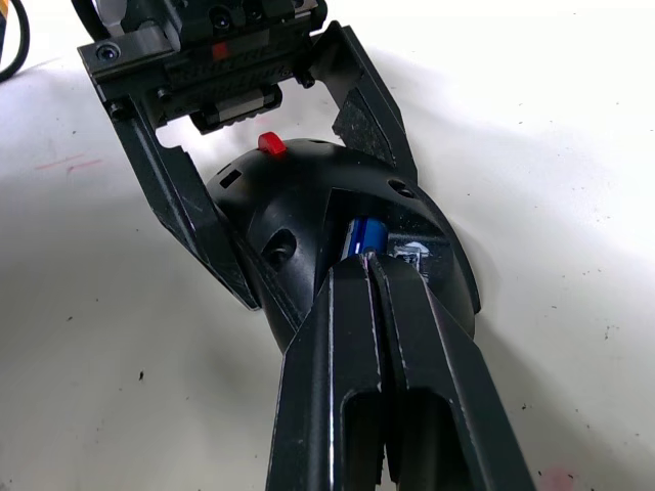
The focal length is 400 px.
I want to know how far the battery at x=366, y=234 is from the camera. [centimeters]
Its depth is about 10.5cm.
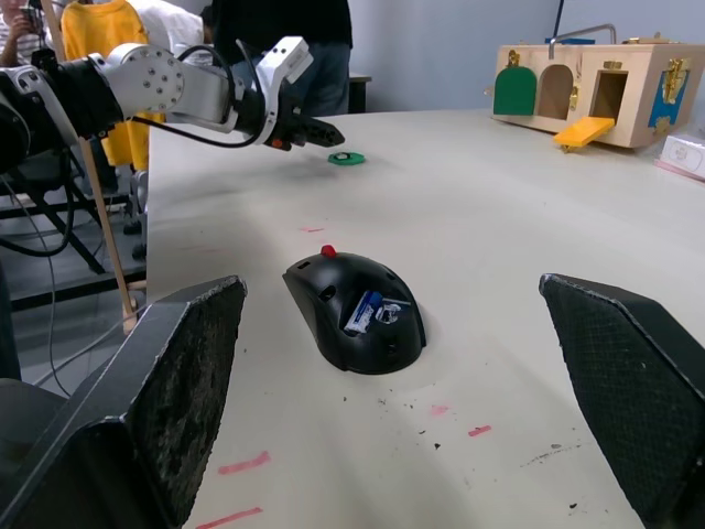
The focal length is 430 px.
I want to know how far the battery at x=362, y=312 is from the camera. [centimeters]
Its depth is about 22.8cm.
